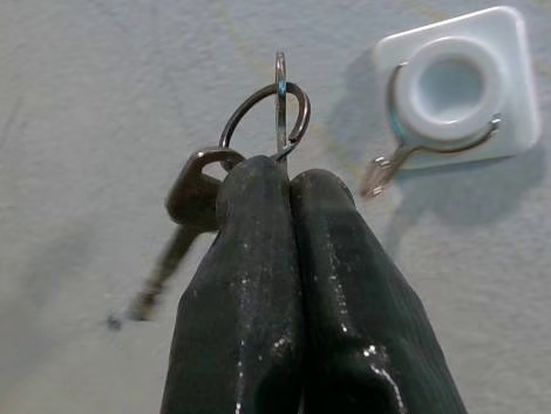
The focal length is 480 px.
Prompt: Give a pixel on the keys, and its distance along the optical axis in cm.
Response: 192,196, 13.8 cm

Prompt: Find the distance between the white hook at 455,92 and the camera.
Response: 13.1 cm

